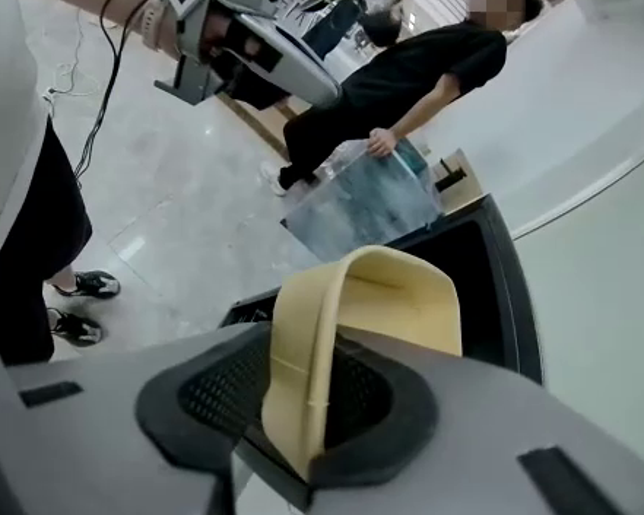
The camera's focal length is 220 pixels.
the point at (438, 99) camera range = 625 mm.
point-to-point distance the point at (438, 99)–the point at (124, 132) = 1555 mm.
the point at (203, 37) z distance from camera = 109 mm.
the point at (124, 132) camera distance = 813 mm.
